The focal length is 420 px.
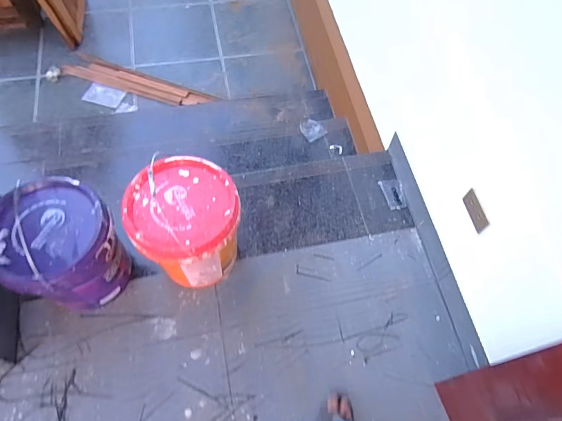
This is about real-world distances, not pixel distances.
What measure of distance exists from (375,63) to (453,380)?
1.267 metres

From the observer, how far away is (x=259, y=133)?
1905 mm

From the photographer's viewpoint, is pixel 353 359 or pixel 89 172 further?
pixel 89 172

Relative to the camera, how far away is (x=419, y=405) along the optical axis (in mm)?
1281

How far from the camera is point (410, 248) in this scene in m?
1.501

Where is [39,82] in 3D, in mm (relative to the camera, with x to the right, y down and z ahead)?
(-1296, -692, 2364)

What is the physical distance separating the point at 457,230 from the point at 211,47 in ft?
6.303

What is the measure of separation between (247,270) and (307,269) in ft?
0.674

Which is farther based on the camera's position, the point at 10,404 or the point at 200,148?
the point at 200,148

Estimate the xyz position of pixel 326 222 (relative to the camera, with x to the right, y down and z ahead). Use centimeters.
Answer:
(17.0, 4.5, 154.5)

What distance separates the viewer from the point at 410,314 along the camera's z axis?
1.390 metres

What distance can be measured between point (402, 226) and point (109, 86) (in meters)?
1.757

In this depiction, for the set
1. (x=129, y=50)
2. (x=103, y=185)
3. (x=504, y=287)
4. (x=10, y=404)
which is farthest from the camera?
(x=129, y=50)

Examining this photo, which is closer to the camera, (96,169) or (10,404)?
(10,404)

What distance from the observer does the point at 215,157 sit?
186.3 centimetres

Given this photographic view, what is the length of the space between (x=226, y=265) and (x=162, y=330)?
280mm

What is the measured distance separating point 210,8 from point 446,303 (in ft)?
7.348

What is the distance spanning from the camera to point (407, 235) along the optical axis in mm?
1524

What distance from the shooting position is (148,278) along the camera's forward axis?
4.708ft

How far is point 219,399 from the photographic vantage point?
4.151 feet

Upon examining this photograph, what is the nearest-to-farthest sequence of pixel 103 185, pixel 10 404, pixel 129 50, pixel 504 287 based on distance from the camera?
pixel 504 287 < pixel 10 404 < pixel 103 185 < pixel 129 50

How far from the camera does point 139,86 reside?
7.597 ft

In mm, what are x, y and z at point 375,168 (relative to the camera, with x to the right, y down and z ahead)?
(378, -166, 1650)
